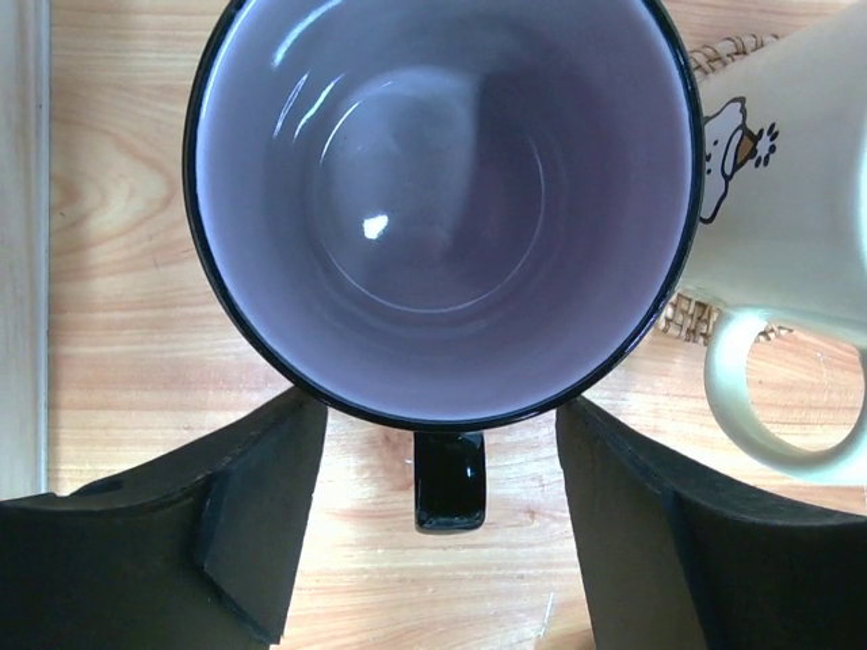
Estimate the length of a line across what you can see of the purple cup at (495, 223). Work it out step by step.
True span ≈ 8.8 cm
Edges: (190, 223), (695, 223)
Apparent span = 695 − 190 = 505 px
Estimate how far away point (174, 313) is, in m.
0.181
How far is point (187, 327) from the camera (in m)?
0.182
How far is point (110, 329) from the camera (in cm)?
18.0
